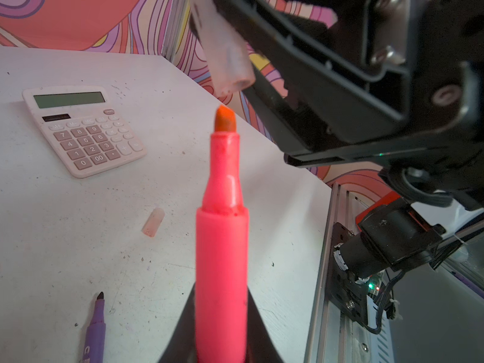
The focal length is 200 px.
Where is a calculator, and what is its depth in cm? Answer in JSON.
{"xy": [94, 141], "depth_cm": 30.6}
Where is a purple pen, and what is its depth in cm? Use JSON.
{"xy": [96, 329], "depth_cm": 17.6}
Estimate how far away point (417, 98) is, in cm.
7.0
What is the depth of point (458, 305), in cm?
45.5
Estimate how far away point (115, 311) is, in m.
0.201
